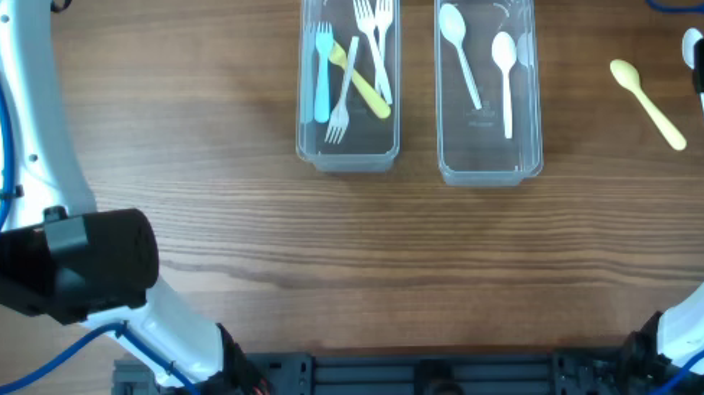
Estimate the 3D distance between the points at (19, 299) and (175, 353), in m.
0.19
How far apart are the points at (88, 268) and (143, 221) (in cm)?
7.7
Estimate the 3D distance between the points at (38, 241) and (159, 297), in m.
0.12
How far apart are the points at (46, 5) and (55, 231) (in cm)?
16.7
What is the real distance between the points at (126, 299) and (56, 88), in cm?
16.4
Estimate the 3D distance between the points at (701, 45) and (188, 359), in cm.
70.5
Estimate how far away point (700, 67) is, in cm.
83.9
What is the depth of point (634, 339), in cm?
71.6
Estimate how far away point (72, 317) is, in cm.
50.2
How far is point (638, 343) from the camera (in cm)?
70.8
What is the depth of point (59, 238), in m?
0.41
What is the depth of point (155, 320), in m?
0.55
